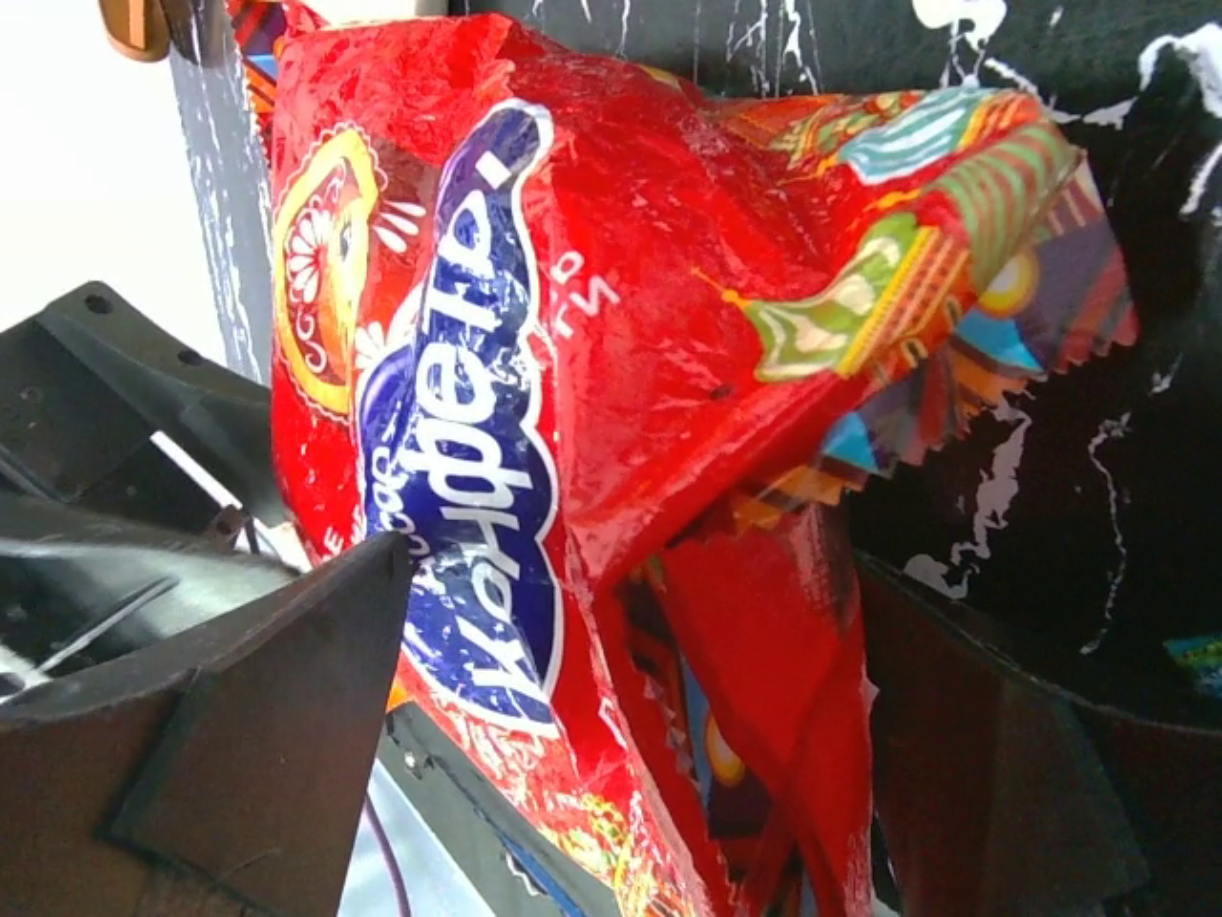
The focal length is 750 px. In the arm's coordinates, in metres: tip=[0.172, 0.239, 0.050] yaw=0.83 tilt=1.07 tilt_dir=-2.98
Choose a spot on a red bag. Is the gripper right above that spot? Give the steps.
Red bag: pixel (608, 316)
Going straight down, the gripper lands at: (609, 564)
Gap right in the picture ~ 0.040 m
Gap up in the picture ~ 0.053 m
Picture right, in the arm's axes = (cos(yaw), sin(yaw)) = (cos(0.83), sin(0.83)) = (0.675, 0.738)
Picture up, in the arm's axes = (-sin(yaw), cos(yaw)) = (-0.738, 0.675)
Move = gap right * picture right + gap up * picture up = 0.040 * (0.675, 0.738) + 0.053 * (-0.738, 0.675) = (-0.012, 0.065) m
Goal = tip + move = (0.172, 0.239) + (-0.012, 0.065) = (0.160, 0.304) m
Distance to move = sqrt((-0.012)**2 + 0.065**2) = 0.066 m
Lined up (within 0.02 m)? 0.066 >= 0.02, so no
